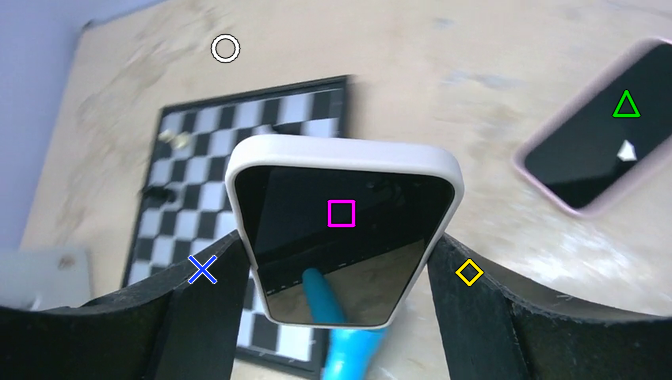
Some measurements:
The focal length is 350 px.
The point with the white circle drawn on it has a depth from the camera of 0.516 meters.
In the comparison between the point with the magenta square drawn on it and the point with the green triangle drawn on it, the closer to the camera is the point with the magenta square drawn on it.
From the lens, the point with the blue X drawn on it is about 0.096 meters away.
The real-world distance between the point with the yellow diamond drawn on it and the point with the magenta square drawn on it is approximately 0.044 meters.
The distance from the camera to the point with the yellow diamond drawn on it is 0.098 meters.
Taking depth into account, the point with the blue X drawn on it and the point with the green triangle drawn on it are 0.333 meters apart.
